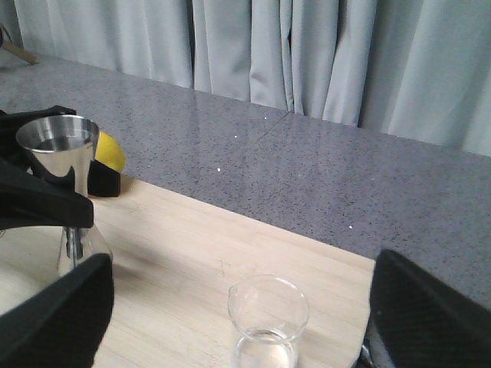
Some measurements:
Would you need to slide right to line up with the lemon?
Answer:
No
